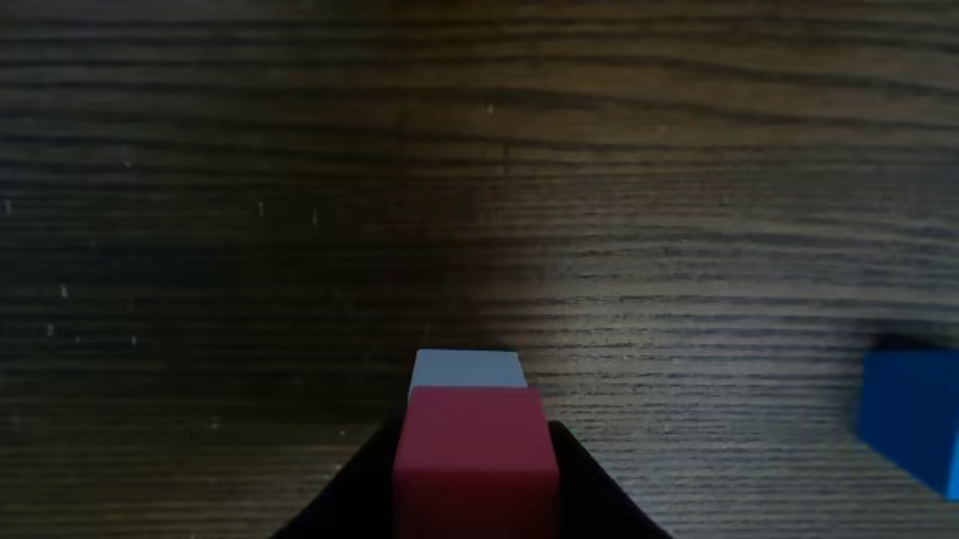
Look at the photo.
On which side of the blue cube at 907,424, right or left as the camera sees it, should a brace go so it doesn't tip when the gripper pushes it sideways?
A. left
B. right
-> B.
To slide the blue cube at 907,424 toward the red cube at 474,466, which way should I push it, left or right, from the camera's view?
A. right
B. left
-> B.
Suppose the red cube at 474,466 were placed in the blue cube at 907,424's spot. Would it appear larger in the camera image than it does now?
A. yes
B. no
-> B.
